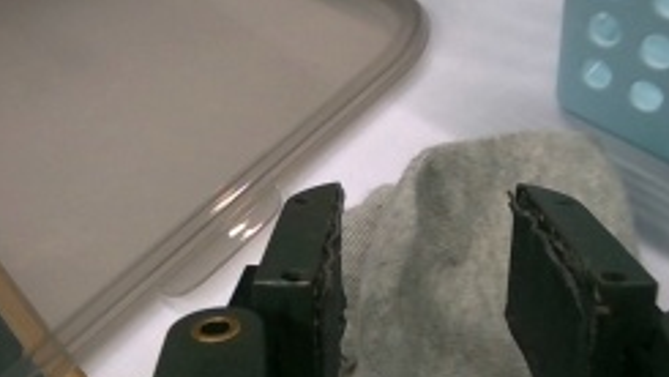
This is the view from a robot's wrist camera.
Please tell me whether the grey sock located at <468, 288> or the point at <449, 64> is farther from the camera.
point at <449, 64>
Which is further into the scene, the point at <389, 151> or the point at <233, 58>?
point at <233, 58>
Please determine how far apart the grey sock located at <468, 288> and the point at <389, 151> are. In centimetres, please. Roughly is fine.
6
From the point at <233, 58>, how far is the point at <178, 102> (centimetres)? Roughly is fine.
3
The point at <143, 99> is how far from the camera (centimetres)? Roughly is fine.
22
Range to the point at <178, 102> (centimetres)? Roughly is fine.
22
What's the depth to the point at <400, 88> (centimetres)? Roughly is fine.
20
